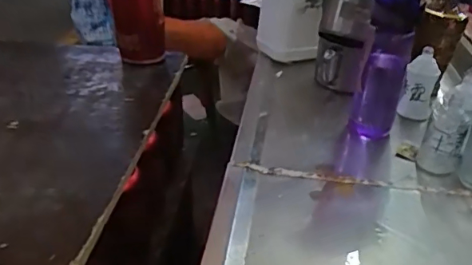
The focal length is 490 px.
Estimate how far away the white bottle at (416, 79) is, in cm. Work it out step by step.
Edges: (429, 46), (410, 119)
Physical size: about 12.5 cm
Apparent size = sqrt((429 - 410)^2 + (119 - 46)^2) = 75 px
Depth = focal length * physical size / apparent size = 490 * 12.5 / 75 = 81.7 cm
